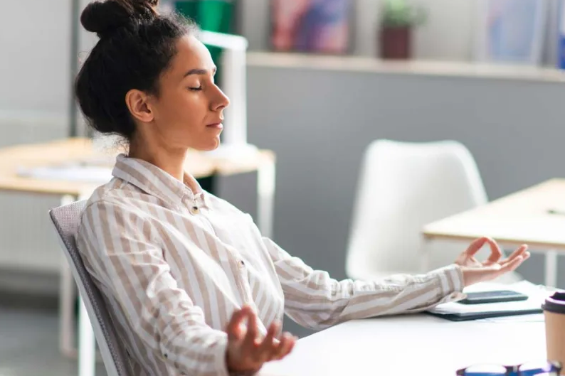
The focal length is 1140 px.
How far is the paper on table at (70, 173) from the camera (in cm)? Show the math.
Edge pixels: (18, 169), (112, 175)
Real span ≈ 29.7 cm
Span in pixels = √((112 - 18)² + (175 - 169)²) = 94 px
Distance = focal length × real span / span in pixels = 1140 × 29.7 / 94 = 360.2 cm
